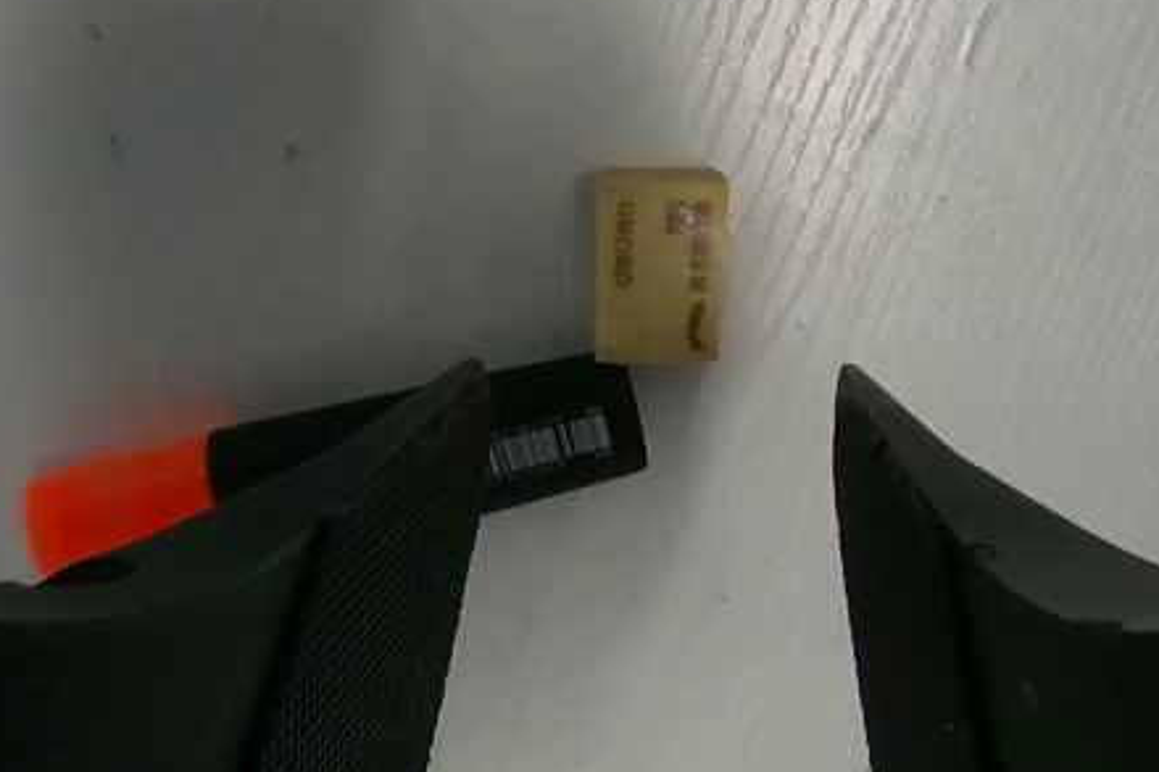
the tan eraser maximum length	3.3 centimetres
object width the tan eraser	2.1 centimetres
